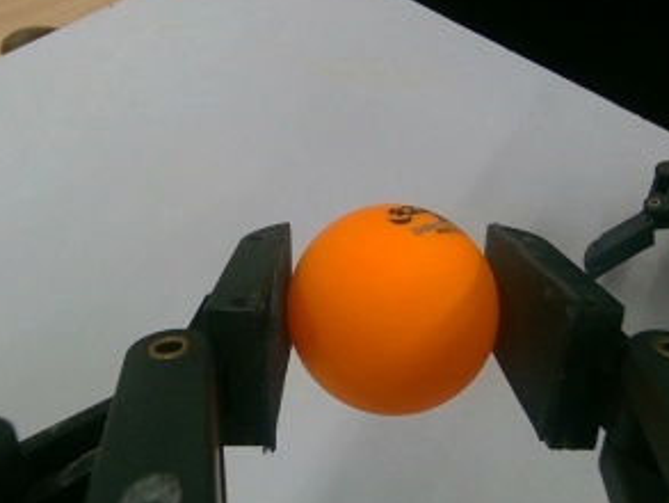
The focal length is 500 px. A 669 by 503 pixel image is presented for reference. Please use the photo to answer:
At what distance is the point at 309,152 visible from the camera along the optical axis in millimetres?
310

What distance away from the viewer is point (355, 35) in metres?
0.391

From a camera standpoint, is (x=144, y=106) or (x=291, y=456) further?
(x=144, y=106)

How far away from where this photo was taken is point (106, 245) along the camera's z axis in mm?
247

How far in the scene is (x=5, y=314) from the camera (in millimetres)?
219

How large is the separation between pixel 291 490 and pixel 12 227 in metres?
0.183

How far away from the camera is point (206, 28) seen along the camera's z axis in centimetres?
36.0

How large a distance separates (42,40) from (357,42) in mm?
219

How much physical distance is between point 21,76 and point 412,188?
0.248 metres

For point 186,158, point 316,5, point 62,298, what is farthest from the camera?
point 316,5

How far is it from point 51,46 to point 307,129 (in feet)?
0.568

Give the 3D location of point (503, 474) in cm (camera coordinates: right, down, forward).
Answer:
(7.6, 10.0, 22.0)

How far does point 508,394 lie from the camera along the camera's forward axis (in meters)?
0.243

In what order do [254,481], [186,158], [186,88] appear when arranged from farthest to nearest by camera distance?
[186,88] > [186,158] > [254,481]

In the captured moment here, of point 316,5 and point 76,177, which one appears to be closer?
point 76,177

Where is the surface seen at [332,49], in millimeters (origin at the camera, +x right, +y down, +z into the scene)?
(-2, -153, 375)

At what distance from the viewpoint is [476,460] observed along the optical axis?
0.222 m

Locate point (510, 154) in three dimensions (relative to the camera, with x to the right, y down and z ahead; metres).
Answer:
(0.123, -0.068, 0.346)

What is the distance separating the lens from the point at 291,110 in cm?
32.8

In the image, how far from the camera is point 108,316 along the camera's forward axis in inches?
8.92

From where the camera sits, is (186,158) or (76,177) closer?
(76,177)

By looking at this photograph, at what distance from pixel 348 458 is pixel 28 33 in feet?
1.180

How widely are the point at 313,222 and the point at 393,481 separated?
13.9cm
